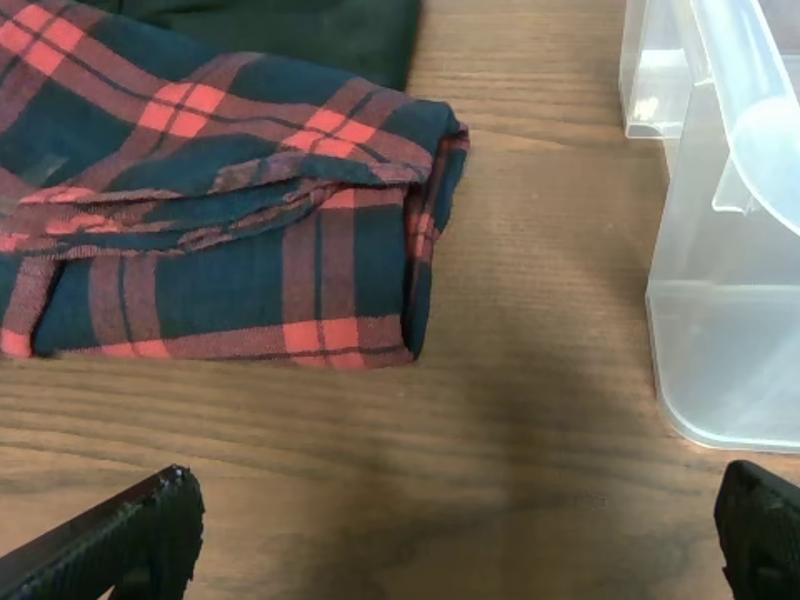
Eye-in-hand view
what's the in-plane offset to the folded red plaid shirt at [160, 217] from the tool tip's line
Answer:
left 11.4 cm / up 0.7 cm
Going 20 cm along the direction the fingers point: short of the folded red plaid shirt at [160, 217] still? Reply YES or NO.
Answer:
NO
